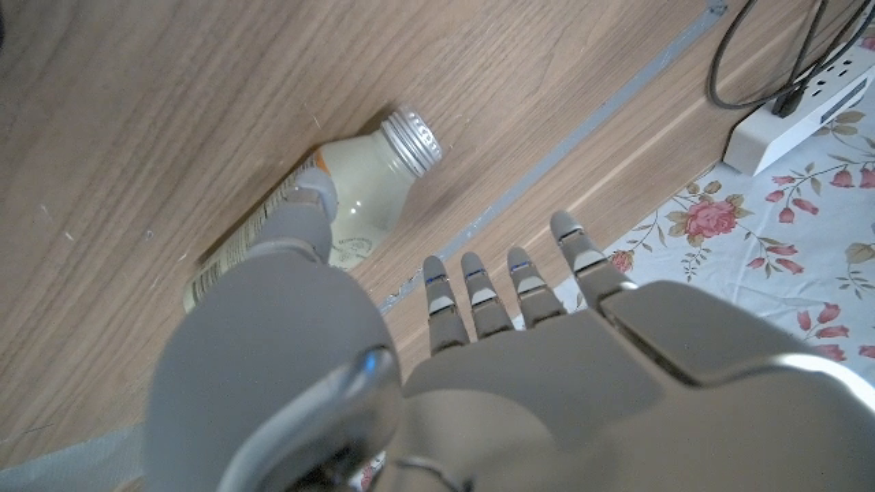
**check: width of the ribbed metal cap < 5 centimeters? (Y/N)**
Y

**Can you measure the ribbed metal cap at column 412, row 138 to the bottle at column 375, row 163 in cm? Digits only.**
2.4

